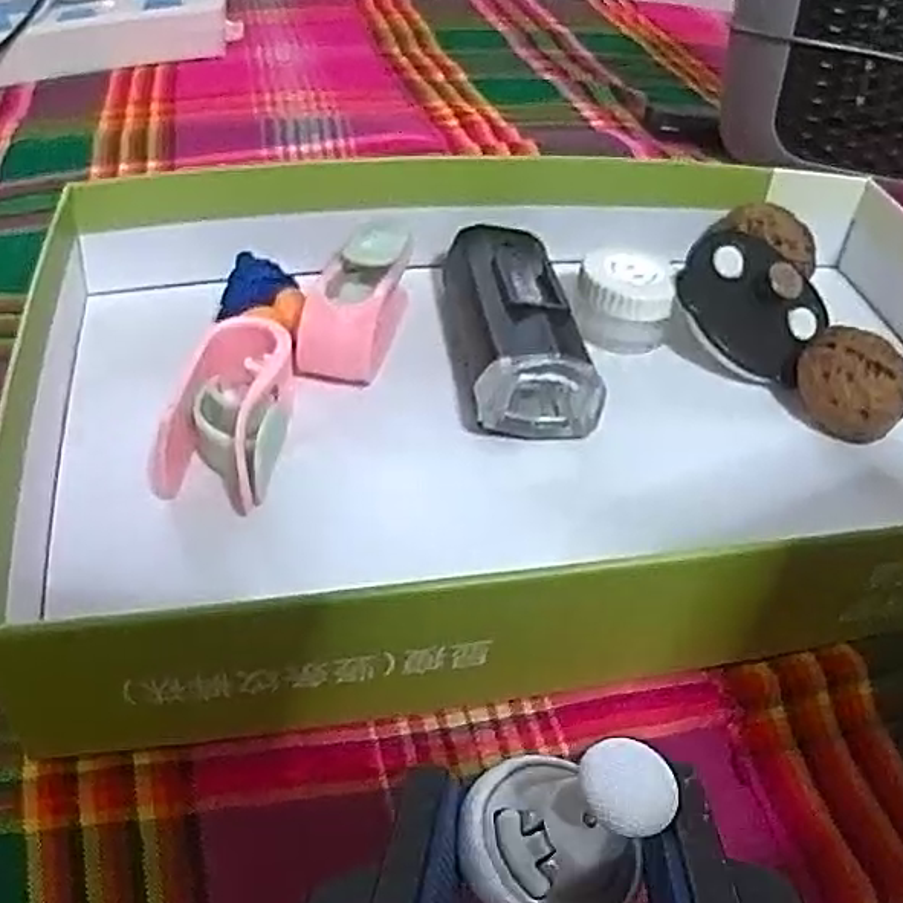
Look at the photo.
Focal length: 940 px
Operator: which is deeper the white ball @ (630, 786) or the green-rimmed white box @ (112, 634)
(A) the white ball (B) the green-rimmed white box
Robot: B
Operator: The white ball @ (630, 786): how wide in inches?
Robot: 0.4 inches
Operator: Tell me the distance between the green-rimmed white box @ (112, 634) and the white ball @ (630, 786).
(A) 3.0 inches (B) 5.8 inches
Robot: A
